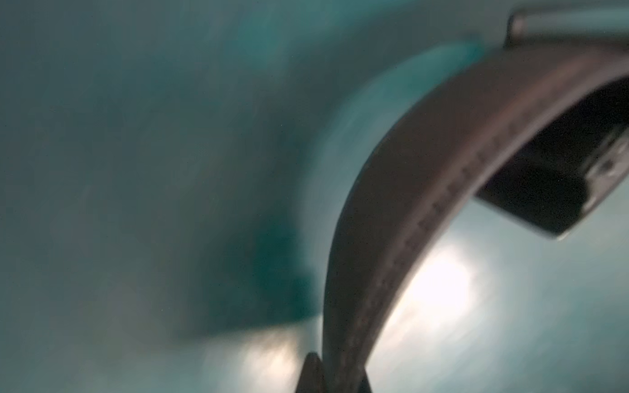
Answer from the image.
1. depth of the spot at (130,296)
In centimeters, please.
10.1 cm
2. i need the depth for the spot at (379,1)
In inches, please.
3.9 in
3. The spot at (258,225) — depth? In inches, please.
4.1 in
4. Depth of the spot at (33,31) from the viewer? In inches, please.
3.4 in
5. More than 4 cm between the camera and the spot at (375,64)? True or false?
true
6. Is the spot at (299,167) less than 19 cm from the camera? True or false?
true
